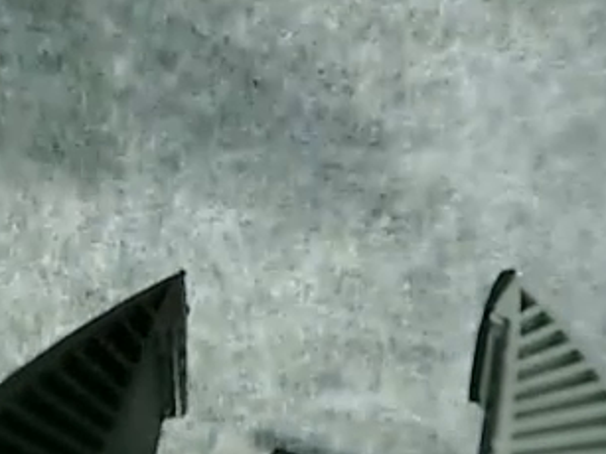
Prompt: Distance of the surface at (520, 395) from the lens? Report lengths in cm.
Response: Roughly 10.2 cm from the viewpoint.

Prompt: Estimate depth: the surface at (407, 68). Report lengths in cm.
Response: 13.8 cm, roughly.

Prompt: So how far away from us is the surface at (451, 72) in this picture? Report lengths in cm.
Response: Somewhere near 13.8 cm.

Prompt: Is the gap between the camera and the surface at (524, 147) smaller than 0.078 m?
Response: no

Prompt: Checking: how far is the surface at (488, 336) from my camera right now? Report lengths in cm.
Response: Depth: 11.5 cm.

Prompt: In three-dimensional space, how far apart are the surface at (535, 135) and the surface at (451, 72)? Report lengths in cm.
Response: I get 1.7 cm.

